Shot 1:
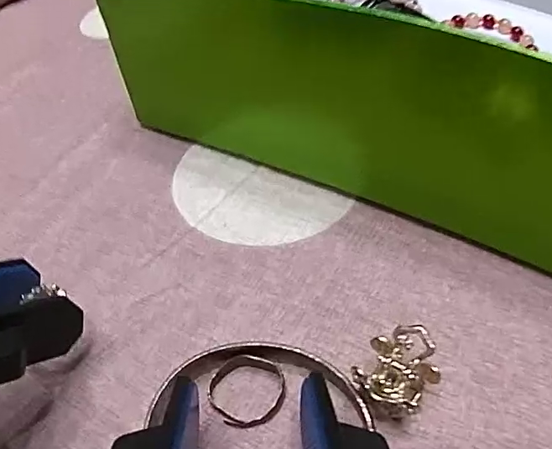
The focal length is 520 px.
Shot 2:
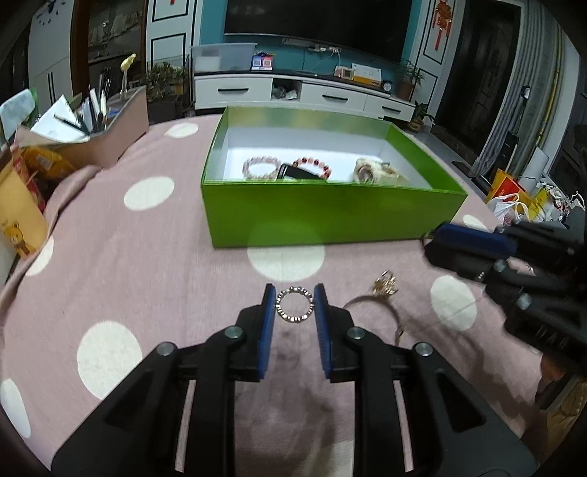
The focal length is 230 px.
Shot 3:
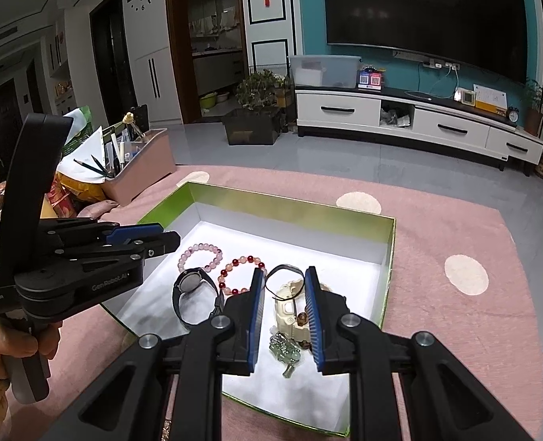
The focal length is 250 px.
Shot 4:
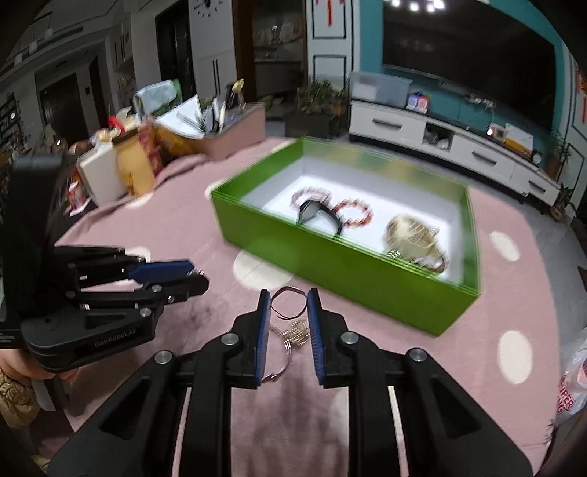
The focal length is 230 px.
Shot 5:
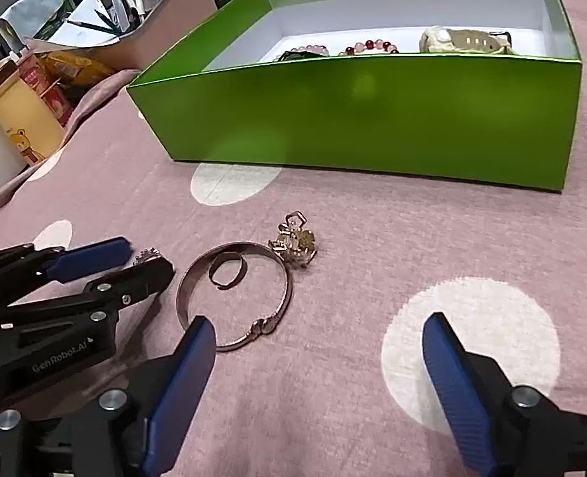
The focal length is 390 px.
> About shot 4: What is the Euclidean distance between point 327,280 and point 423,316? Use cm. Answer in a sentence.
Going straight from point 327,280 to point 423,316 covers 9.7 centimetres.
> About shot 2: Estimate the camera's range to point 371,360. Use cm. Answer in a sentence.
The camera sees point 371,360 at a depth of 6.4 centimetres.
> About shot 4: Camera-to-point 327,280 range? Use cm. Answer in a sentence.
Point 327,280 appears at a camera distance of 21.1 centimetres.
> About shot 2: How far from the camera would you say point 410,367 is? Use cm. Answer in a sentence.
Looking through the camera, point 410,367 is about 6.3 centimetres away.
